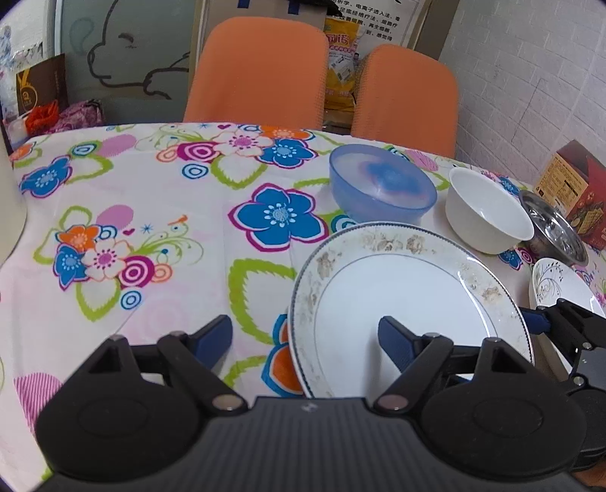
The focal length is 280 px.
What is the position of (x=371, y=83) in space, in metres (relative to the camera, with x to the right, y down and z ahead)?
(0.167, -0.479, 0.689)

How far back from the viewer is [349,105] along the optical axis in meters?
1.058

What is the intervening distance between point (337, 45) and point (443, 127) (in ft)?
1.744

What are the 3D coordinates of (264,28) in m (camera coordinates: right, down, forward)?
(-0.125, -0.582, 0.559)

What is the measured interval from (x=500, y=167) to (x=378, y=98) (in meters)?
0.469

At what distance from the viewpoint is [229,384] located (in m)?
0.134

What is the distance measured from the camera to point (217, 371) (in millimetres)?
137

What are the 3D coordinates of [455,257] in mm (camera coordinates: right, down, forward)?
(114, 4, 206)

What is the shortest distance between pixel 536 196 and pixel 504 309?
0.867 ft

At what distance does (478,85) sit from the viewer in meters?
0.805

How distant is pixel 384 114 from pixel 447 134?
243 mm

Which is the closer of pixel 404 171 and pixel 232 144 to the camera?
pixel 404 171

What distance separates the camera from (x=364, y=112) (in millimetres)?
727

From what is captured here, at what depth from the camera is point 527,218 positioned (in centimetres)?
24.9

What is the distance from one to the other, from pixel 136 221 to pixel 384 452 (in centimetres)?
22.5

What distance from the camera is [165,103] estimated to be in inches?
42.29

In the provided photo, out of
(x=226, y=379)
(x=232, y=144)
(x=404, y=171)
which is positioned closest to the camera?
(x=226, y=379)

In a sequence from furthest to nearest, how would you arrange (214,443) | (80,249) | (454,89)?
(454,89) → (80,249) → (214,443)

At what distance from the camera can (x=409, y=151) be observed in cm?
39.5

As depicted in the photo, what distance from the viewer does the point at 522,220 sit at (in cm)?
25.3

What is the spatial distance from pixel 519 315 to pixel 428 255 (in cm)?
9.0

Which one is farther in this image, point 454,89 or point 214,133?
point 454,89

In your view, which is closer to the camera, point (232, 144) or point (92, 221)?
point (92, 221)
